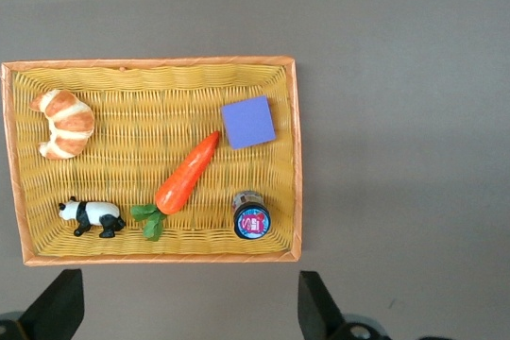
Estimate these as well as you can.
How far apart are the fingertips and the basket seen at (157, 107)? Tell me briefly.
Distance from the fingertips to the basket: 412 millimetres.
